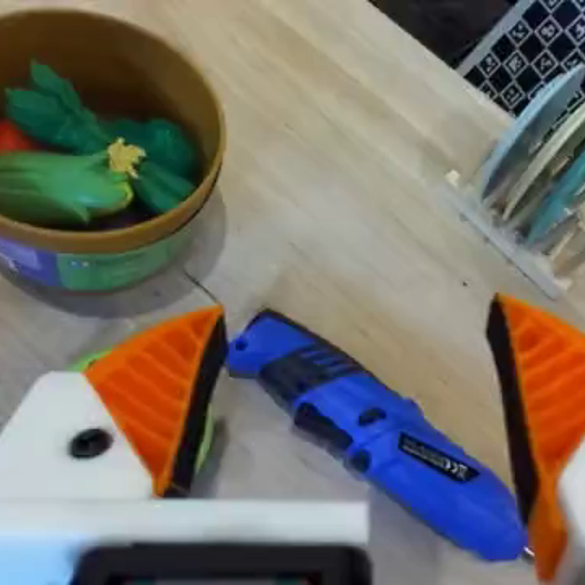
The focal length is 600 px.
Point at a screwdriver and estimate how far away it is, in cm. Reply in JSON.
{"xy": [374, 433], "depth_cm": 33.1}
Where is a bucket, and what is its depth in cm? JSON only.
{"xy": [73, 244], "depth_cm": 26.9}
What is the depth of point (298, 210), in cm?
42.6
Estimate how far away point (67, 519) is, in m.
0.098
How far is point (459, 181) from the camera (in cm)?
46.4
